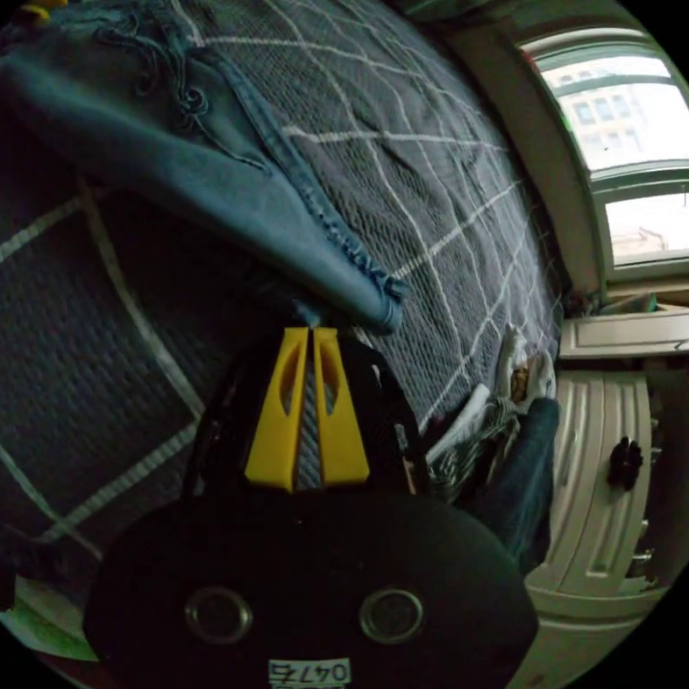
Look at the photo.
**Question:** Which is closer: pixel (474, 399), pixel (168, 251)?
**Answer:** pixel (168, 251)

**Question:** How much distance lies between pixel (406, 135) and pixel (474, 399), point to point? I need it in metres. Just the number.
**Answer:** 0.509

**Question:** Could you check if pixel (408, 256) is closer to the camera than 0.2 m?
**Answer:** no

